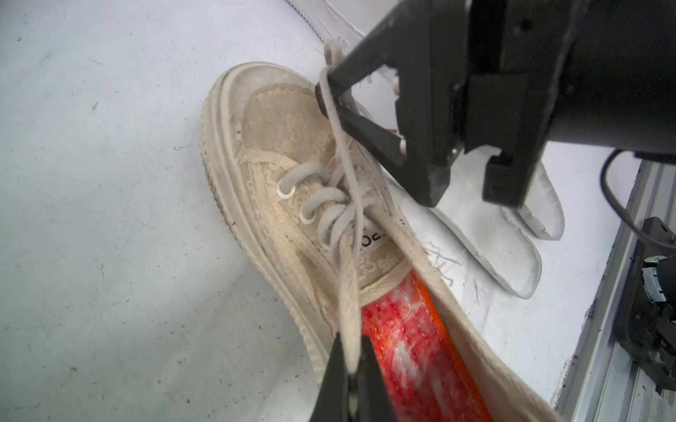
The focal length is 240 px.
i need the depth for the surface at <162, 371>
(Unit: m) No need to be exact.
0.13 meters

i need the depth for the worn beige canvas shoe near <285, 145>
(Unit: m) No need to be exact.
0.14 meters

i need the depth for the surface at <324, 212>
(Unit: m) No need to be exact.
0.12 meters

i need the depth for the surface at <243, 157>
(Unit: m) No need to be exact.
0.12 meters

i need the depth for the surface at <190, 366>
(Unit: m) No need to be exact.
0.13 meters

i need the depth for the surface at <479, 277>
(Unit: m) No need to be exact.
0.21 meters

